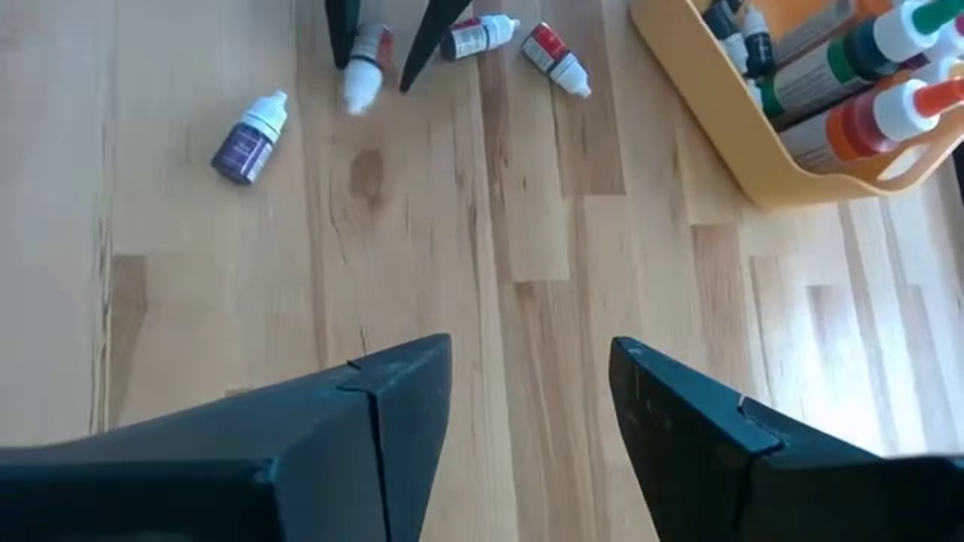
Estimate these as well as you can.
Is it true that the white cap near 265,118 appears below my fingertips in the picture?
No
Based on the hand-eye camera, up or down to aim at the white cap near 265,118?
Up
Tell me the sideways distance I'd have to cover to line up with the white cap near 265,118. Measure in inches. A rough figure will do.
Left 5 inches
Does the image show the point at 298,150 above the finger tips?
Yes
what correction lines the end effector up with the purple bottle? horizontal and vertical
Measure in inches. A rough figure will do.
Left 5 inches, up 1 inch
